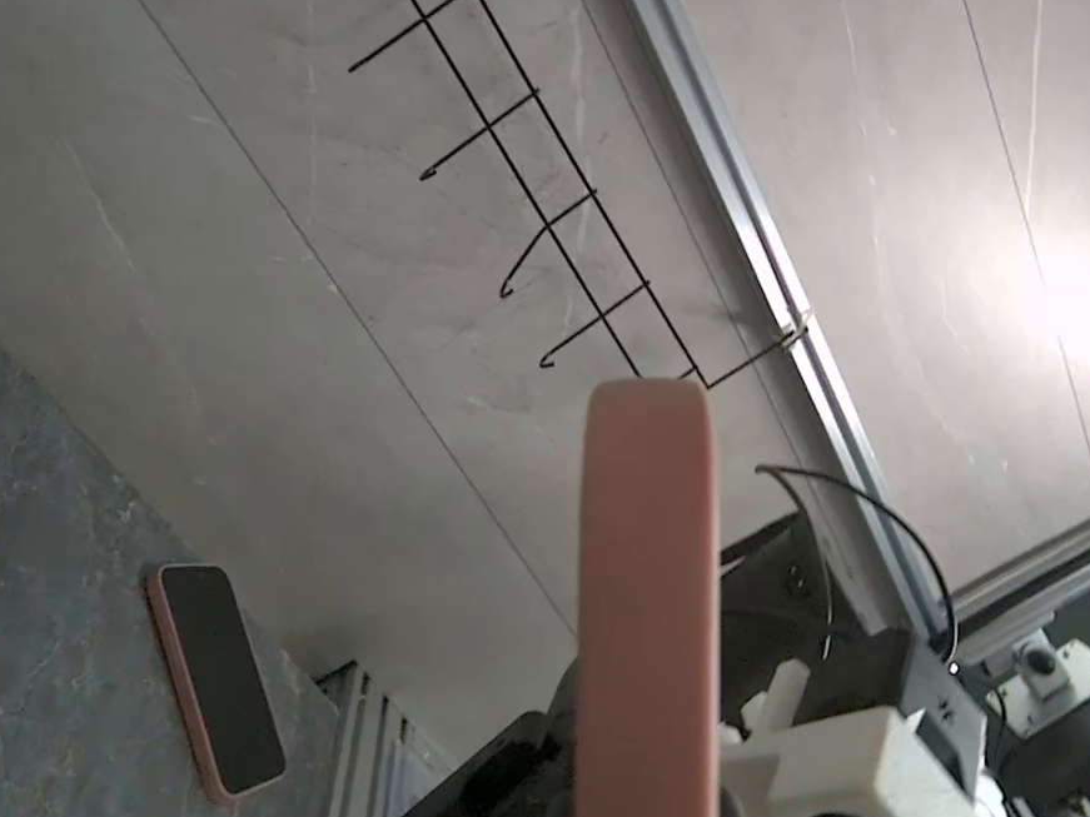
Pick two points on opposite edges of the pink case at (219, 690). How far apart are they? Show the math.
True size ≈ 14.9 cm
Edges: (182, 565), (250, 792)
Apparent size = √((250 - 182)² + (792 - 565)²) = 237 px
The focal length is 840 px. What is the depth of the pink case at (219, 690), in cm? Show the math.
Distance = focal length × true size / apparent size = 840 × 14.9 / 237 = 52.8 cm
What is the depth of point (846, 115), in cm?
63.9
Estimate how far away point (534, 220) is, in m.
0.627
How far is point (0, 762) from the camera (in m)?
0.407
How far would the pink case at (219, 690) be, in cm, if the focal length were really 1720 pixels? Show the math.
Distance = focal length × true size / apparent size = 1720 × 14.9 / 237 = 108.1 cm
